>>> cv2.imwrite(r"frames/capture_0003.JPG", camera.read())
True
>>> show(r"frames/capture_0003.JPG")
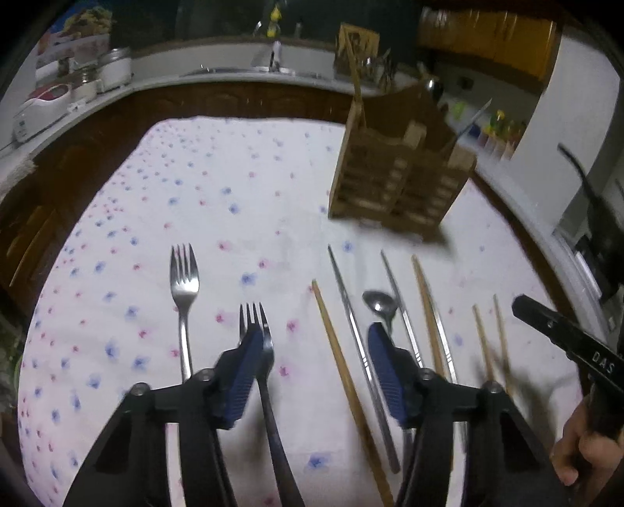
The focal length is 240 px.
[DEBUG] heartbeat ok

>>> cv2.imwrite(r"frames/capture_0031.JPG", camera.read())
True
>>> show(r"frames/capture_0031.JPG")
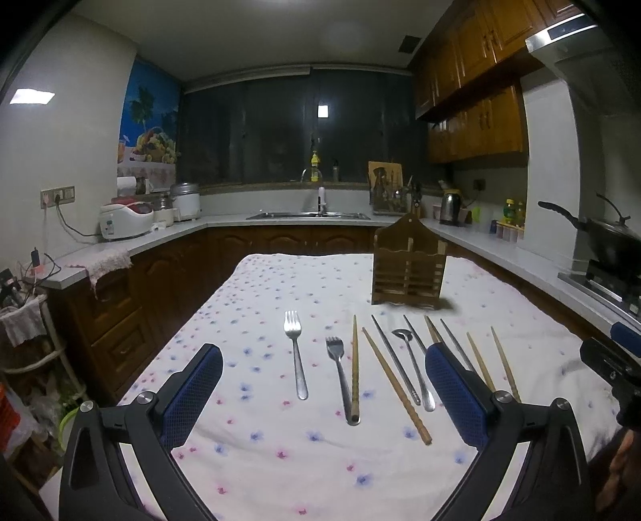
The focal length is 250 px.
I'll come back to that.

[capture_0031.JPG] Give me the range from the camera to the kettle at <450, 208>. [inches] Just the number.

66.3

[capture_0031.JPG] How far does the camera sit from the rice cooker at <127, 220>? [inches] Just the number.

40.6

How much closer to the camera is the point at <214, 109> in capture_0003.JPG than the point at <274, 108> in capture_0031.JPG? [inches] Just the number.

37.4

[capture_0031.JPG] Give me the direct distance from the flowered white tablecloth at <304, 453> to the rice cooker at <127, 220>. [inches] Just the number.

55.0

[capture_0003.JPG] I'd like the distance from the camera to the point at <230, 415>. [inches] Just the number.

2.7

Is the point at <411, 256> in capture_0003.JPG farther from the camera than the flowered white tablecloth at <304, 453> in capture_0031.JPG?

yep

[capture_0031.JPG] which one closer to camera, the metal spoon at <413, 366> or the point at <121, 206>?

metal spoon at <413, 366>

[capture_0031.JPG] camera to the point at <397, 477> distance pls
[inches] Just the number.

6.3

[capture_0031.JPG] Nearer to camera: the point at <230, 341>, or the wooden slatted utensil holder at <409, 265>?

point at <230, 341>

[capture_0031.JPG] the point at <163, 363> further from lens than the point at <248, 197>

nope

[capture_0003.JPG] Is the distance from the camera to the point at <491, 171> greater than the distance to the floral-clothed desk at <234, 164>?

yep

